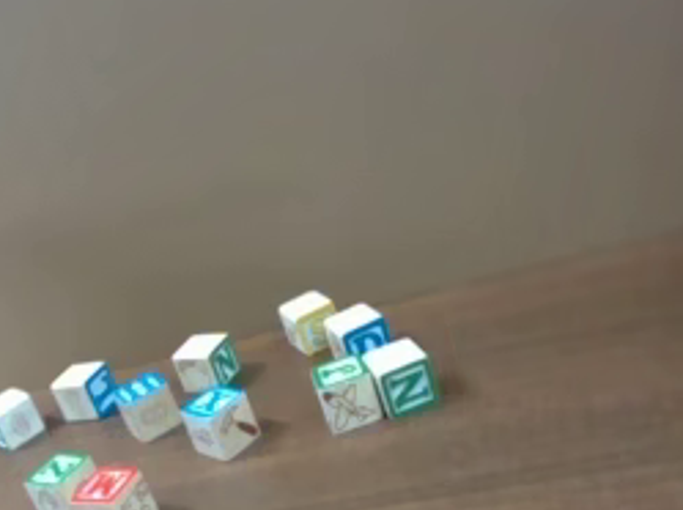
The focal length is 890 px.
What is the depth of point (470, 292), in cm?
59.9
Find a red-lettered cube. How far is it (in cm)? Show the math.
Position in the image: (111, 500)
Endpoints: (72, 507), (154, 507)
Size in the image = 154 - 72 = 82 px
Physical size ≈ 4.3 cm
Distance from the camera = focal length · physical size / size in the image = 890 · 4.3 / 82 = 46.7 cm
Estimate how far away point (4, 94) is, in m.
0.595
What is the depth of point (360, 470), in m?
0.456
